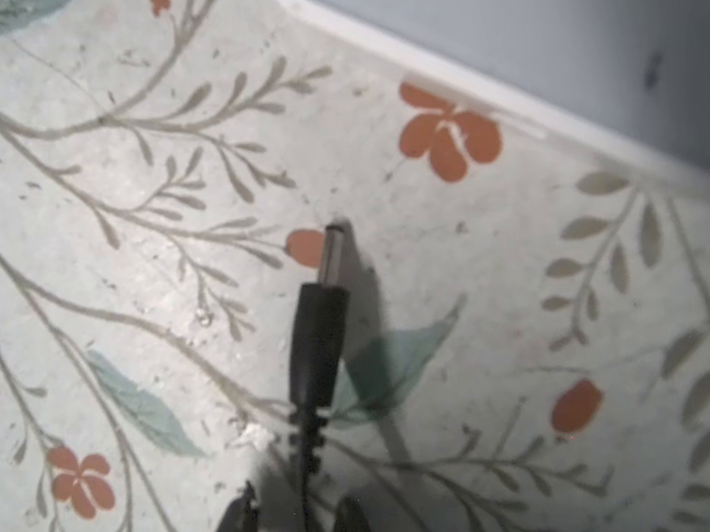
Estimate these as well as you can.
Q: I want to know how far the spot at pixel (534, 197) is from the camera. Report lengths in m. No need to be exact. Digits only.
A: 0.08
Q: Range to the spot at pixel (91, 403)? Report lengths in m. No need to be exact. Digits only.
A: 0.10
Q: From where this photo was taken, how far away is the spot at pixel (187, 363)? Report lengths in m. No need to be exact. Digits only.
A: 0.10
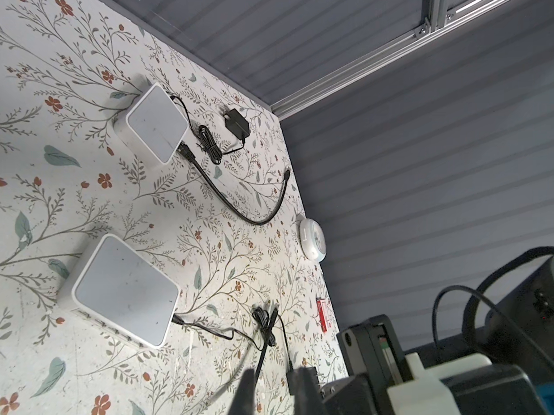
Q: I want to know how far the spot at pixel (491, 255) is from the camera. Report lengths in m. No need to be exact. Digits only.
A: 0.71
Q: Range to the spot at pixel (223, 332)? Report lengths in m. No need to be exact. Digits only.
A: 0.42
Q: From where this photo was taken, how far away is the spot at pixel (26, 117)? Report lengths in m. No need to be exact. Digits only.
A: 0.27
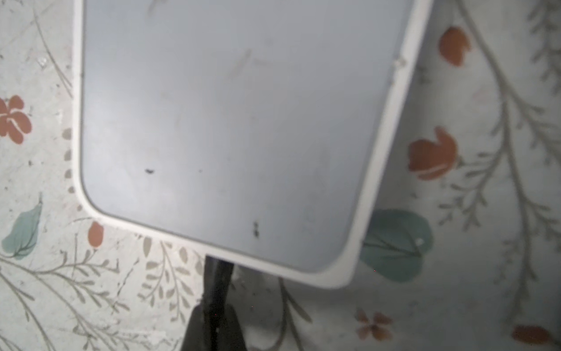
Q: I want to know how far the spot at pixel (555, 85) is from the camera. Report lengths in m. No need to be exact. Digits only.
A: 0.08
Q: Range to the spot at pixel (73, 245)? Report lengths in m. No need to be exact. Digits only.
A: 0.10
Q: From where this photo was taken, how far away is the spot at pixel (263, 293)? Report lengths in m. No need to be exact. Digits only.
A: 0.10
